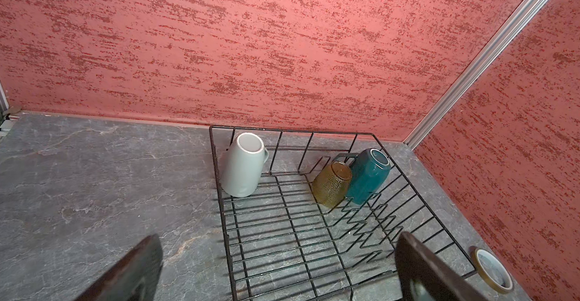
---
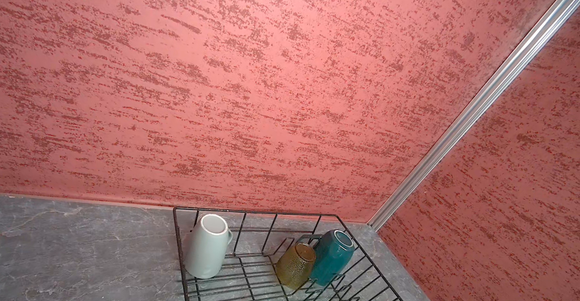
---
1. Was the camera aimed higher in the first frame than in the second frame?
no
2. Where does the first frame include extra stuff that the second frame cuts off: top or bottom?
bottom
